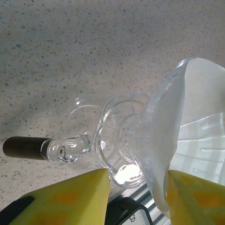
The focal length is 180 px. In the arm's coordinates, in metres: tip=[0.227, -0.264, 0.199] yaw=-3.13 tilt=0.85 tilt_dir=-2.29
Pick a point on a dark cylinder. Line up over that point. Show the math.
Dark cylinder: pixel (25, 148)
Spot straight below the gripper: (137, 179)
Gap right in the picture ≈ -0.040 m
Gap up in the picture ≈ 0.009 m
Picture right, in the arm's axes = (cos(yaw), sin(yaw)) = (cos(-3.13), sin(-3.13)) = (-1.000, -0.012)
Picture up, in the arm's axes = (-sin(yaw), cos(yaw)) = (0.012, -1.000)
Move = gap right · picture right + gap up · picture up = -0.040 · (-1.000, -0.012) + 0.009 · (0.012, -1.000) = (0.040, -0.009) m
Goal = tip + move = (0.227, -0.264) + (0.040, -0.009) = (0.267, -0.273) m
Length of the move = √(0.040² + (-0.009)²) = 0.041 m
Lined up before moving (within 0.02 m)? 0.041 ≥ 0.02, so no
